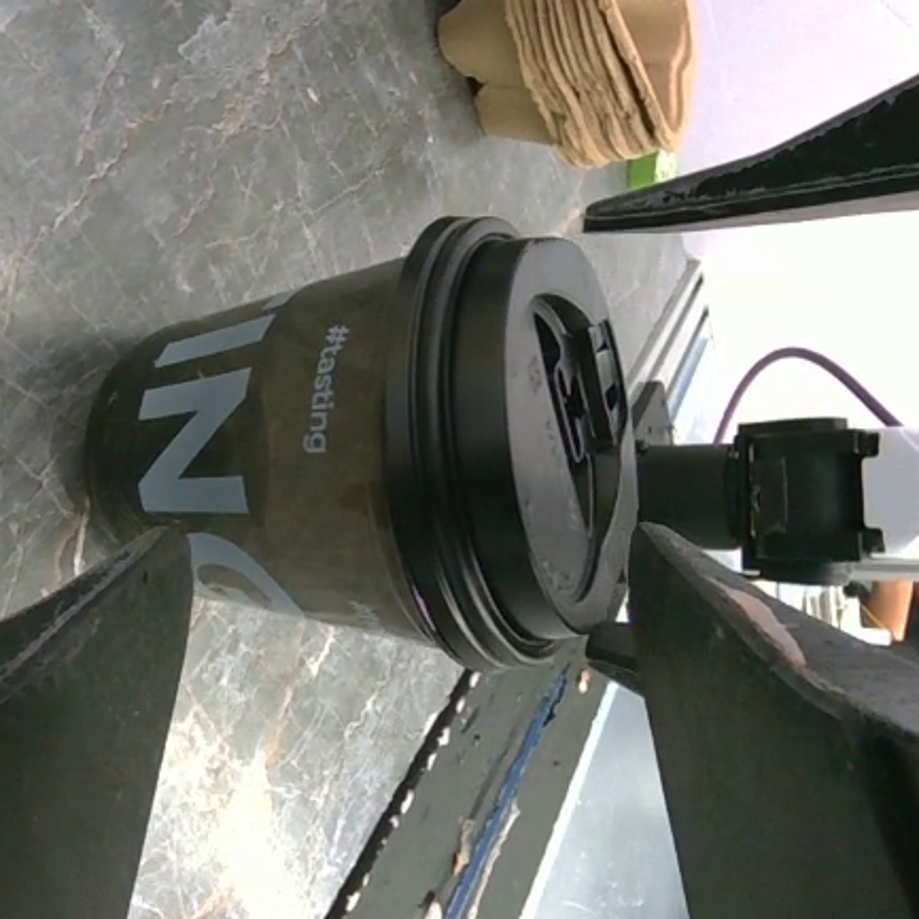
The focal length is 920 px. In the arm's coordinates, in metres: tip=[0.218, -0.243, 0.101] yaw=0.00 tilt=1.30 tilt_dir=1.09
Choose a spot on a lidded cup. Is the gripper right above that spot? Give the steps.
Lidded cup: at (289, 463)
Going straight down, the gripper lands at: (405, 545)
Offset right in the picture ≈ 0.000 m
Offset up in the picture ≈ 0.015 m
Picture right, in the arm's axes = (cos(yaw), sin(yaw)) = (cos(0.00), sin(0.00)) = (1.000, 0.000)
Picture up, in the arm's axes = (-sin(yaw), cos(yaw)) = (0.000, 1.000)
Move = offset right × picture right + offset up × picture up = 0.000 × (1.000, 0.000) + 0.015 × (0.000, 1.000) = (0.000, 0.015) m
New position = tip + move = (0.218, -0.243) + (0.000, 0.015) = (0.218, -0.228) m
Length of the move = √(0.000² + 0.015²) = 0.015 m
Lined up (within 0.02 m)? 0.015 < 0.02, so yes
